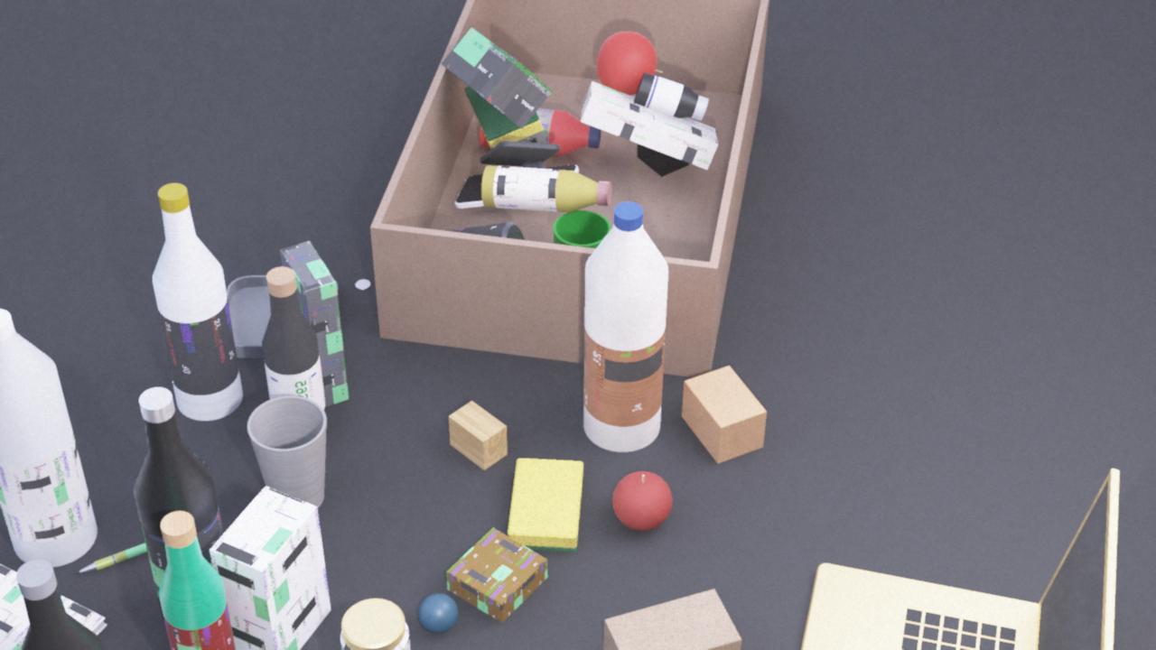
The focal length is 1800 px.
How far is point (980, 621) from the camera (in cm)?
183.6
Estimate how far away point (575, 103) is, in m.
2.538
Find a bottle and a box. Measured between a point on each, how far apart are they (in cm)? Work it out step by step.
Bottle: at (194, 316), depth ≈ 195.9 cm
Box: at (648, 126), depth ≈ 229.1 cm
Offset in the image plane ≈ 56.3 cm
Depth offset = 229.1 − 195.9 = 33.2 cm
Total distance = √(offset in the image plane² + depth offset²) = √(56.3² + 33.2²) = 65.4 cm
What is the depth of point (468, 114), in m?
2.477
